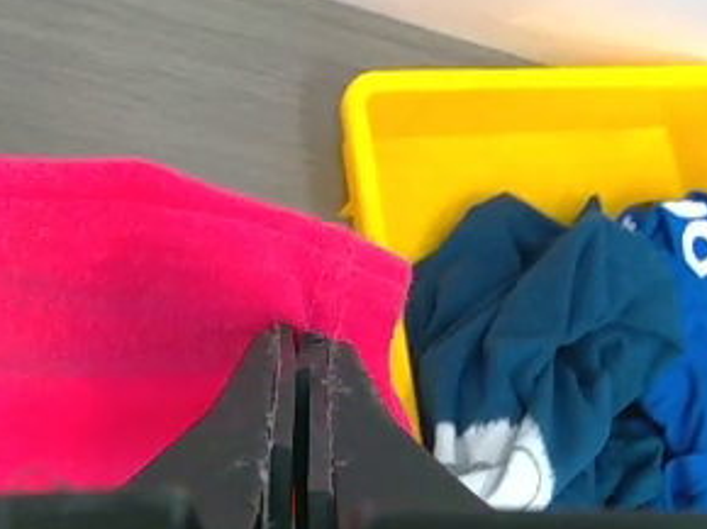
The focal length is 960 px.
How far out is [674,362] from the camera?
48.7cm

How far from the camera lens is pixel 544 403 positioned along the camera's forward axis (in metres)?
0.42

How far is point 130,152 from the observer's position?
51.7 cm

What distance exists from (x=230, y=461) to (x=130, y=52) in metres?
0.47

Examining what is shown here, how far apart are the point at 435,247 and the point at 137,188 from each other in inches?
15.92

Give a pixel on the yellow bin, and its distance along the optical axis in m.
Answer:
(542,96), 0.536 m

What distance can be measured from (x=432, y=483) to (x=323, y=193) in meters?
0.46

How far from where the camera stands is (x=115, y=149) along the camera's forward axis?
0.51 meters

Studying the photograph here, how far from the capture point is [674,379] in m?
0.49

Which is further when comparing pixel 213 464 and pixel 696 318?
pixel 696 318

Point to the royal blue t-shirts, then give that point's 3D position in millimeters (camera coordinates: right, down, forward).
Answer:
[615,340], at (127, 36, 468)

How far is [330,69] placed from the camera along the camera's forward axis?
56.3cm

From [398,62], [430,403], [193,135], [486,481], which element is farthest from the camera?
[398,62]

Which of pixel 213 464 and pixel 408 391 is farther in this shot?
pixel 408 391

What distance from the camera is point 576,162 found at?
58.8 centimetres

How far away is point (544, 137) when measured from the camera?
1.922 ft

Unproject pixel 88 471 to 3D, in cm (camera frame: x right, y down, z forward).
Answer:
(-4.6, 3.6, 16.4)

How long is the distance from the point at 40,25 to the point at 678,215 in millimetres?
365

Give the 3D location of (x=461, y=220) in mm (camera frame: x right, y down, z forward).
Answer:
(60, -25, 534)
